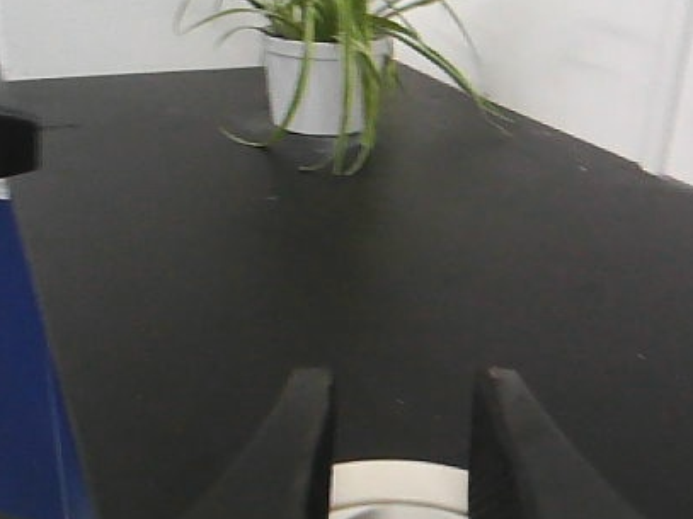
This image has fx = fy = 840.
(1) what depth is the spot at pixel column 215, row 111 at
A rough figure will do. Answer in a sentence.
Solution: The spot at pixel column 215, row 111 appears at a camera distance of 126 cm.
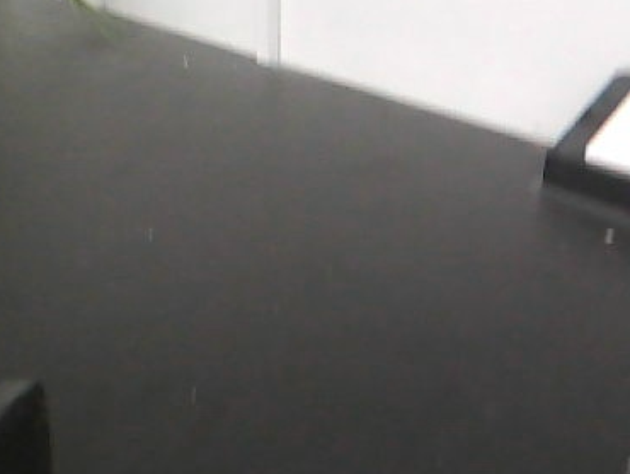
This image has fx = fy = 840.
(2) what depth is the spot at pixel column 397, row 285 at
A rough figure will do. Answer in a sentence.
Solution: The spot at pixel column 397, row 285 appears at a camera distance of 44 cm.
